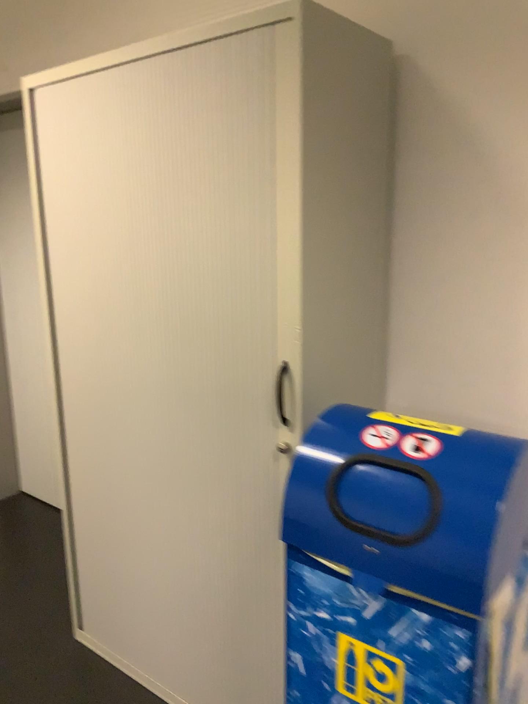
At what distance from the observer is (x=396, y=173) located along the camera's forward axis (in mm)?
1525

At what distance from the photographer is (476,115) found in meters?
1.38

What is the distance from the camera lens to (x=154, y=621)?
1797mm

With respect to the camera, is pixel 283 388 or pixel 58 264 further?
pixel 58 264

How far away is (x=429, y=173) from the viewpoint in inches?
58.0

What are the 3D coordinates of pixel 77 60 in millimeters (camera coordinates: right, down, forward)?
(-509, -778, 1605)

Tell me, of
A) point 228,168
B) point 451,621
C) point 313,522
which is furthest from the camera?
point 228,168

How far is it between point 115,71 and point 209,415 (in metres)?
0.90

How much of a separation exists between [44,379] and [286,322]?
75.6 inches

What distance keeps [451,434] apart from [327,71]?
0.81 metres

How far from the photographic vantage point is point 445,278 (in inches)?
58.8

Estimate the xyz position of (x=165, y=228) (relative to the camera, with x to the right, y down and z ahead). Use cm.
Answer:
(-25, -29, 147)

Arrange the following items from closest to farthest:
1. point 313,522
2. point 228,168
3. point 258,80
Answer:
point 313,522
point 258,80
point 228,168

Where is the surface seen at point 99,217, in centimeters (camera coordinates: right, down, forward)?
(-45, -35, 162)

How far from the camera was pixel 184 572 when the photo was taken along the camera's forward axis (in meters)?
1.66

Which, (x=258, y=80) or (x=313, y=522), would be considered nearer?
(x=313, y=522)

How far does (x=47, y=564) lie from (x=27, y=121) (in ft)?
5.98

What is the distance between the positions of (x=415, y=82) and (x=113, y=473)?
1383 mm

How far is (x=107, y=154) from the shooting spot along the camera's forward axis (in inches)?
61.1

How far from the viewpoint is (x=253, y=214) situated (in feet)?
4.25

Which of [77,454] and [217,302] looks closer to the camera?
[217,302]

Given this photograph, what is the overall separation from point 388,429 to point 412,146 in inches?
31.0

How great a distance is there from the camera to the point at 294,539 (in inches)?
42.7
